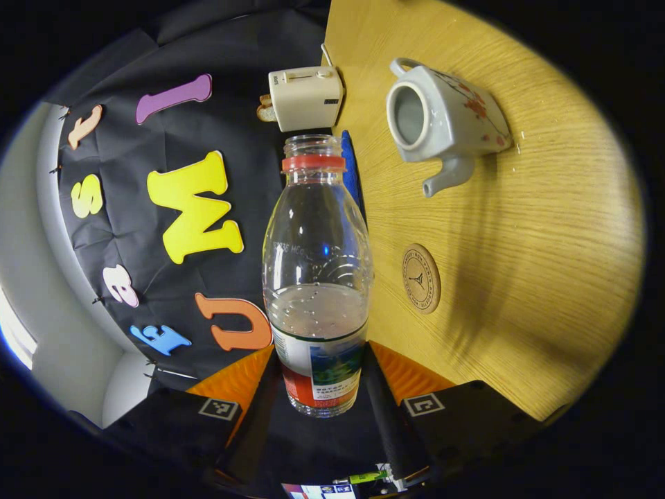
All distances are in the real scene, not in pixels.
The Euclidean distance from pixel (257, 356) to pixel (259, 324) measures twenty-seven inches.
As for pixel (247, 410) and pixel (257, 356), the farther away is pixel (257, 356).
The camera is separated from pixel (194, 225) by twenty-three inches.
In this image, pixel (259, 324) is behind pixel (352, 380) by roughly twenty-four inches.
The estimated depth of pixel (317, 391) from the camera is four inches.
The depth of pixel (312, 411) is four inches.
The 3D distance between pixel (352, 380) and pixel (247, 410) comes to three inches.
